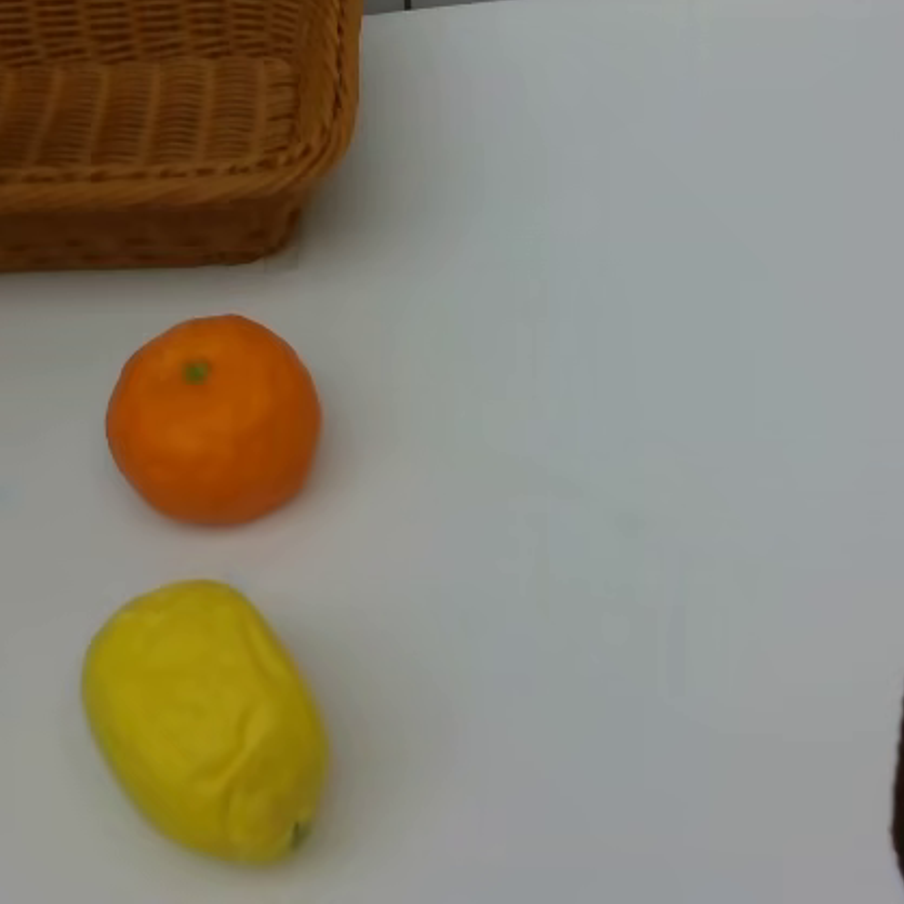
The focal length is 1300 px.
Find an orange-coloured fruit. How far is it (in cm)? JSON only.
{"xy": [217, 405], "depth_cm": 41.7}
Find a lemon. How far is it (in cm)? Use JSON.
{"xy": [206, 725], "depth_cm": 34.5}
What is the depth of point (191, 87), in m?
0.630
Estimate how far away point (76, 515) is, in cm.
46.2
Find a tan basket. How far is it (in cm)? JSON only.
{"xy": [143, 104], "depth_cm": 62.3}
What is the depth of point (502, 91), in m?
0.615
